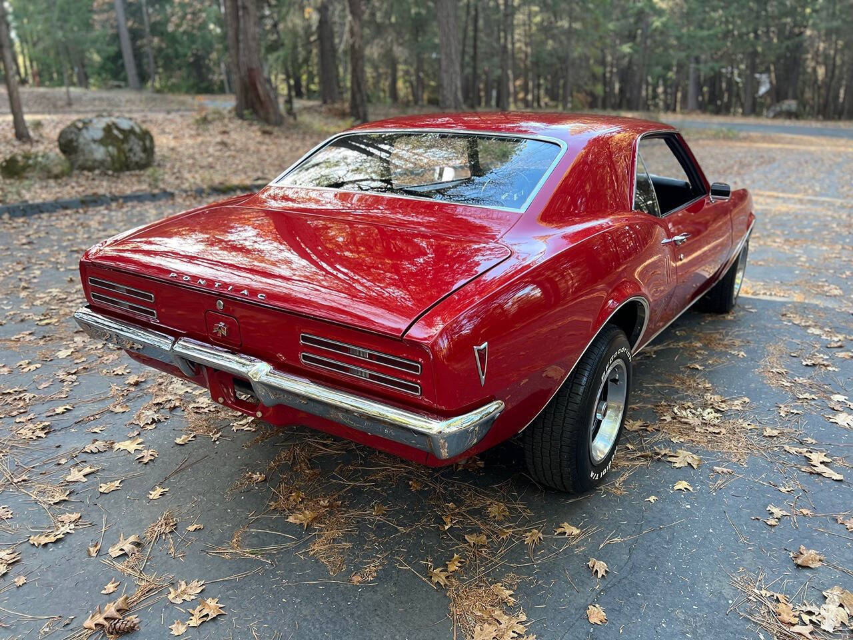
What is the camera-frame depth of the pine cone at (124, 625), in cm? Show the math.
Opposite edges: (103, 631), (139, 622)
True span across the line of sight ≈ 13.2 cm
Apparent span = √((139 − 103)² + (631 − 622)²) = 37 px
Focal length ≈ 640 px
Depth = focal length × true span / apparent span = 640 × 13.2 / 37 = 228.3 cm
